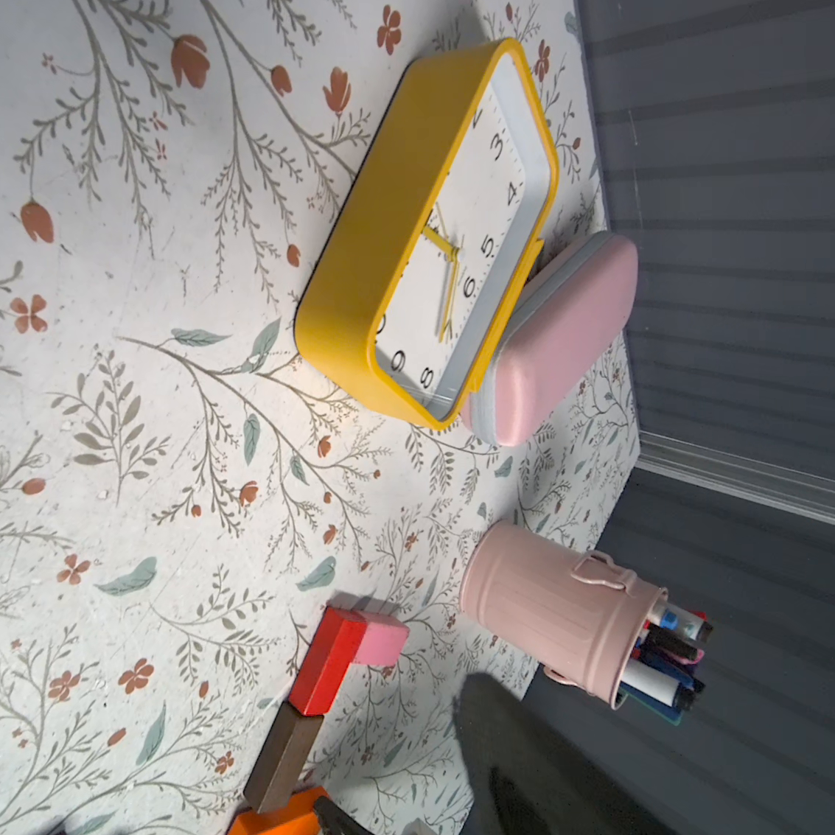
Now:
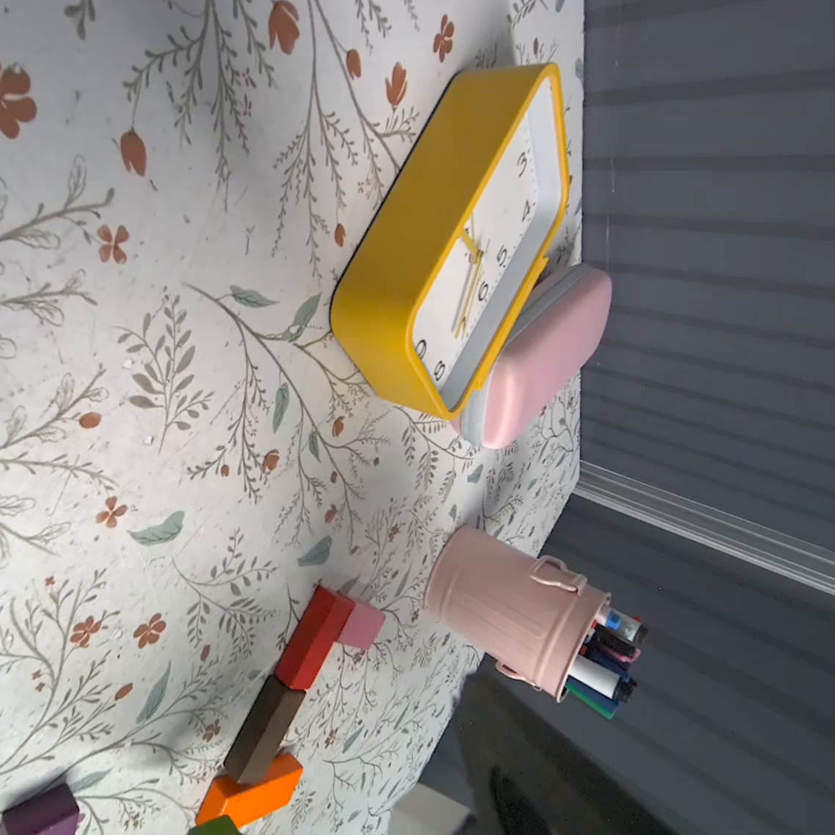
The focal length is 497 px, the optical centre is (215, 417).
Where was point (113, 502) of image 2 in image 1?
[73, 559]
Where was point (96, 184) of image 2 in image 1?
[1, 261]
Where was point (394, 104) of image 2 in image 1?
[338, 110]
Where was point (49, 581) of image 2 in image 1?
[16, 644]
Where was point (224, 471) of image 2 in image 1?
[195, 511]
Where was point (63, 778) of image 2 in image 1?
[62, 826]
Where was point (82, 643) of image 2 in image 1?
[63, 697]
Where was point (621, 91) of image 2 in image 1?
[627, 36]
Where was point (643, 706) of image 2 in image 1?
[737, 700]
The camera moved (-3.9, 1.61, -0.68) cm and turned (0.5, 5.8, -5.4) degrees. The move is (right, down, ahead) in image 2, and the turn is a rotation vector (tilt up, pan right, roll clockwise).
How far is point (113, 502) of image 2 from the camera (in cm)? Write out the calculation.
In image 1: (73, 559)
Lens distortion: small, but non-square pixels can throw off triangulation
Depth by eye ≈ 18.9 cm
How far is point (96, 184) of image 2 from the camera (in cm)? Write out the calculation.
In image 1: (1, 261)
Lens distortion: small, but non-square pixels can throw off triangulation
Depth by eye ≈ 14.8 cm
